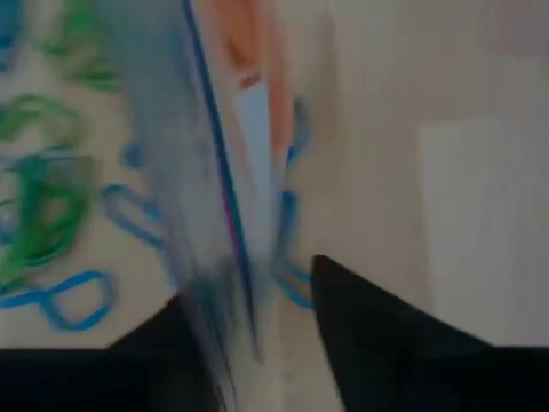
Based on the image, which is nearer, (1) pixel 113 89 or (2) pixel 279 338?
(2) pixel 279 338

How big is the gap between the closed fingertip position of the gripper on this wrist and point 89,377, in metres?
0.079

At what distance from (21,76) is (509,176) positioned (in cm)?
31.6

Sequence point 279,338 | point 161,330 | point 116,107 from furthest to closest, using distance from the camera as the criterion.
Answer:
point 116,107
point 279,338
point 161,330

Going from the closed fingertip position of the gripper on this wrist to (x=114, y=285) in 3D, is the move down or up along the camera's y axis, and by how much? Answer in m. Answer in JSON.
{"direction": "down", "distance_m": 0.029}

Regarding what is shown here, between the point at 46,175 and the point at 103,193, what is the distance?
0.135ft

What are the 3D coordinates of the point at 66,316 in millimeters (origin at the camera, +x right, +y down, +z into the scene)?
(-128, 68, 216)

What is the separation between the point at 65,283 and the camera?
8.60 inches

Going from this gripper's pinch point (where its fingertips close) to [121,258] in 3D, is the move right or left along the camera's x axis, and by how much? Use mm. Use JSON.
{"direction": "left", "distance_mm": 95}

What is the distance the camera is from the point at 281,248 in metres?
0.219

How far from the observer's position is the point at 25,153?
0.756 feet

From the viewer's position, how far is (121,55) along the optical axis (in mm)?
237

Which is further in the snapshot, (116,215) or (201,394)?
(116,215)

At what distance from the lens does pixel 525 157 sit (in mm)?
224

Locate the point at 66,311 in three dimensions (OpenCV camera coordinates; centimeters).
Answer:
(-12.8, 6.5, 21.6)

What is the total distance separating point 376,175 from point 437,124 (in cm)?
4.8

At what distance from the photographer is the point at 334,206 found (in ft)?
0.729

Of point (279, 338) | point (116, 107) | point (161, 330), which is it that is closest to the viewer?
point (161, 330)

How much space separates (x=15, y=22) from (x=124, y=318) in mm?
218

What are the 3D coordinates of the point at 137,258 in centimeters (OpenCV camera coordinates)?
(-8.4, 3.2, 22.0)

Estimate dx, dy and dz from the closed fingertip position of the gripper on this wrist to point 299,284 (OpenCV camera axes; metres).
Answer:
(0.013, 0.025, 0.107)

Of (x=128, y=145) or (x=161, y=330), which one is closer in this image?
(x=161, y=330)

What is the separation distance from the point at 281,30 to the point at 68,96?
0.484 feet

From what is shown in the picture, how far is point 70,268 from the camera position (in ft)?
0.721

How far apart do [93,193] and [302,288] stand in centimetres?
14.3

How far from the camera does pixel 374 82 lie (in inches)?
9.14

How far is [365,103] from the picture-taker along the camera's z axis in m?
0.230
